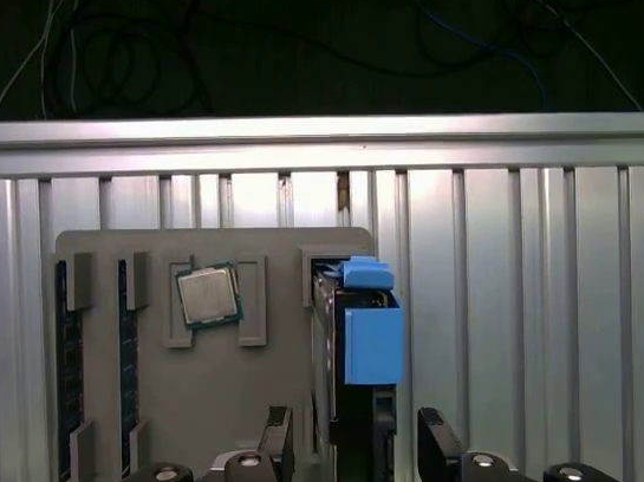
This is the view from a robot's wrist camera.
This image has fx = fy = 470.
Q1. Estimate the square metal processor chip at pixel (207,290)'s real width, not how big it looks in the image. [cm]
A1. 3.6 cm or so.

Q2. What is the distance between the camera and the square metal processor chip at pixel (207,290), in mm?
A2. About 293 mm.

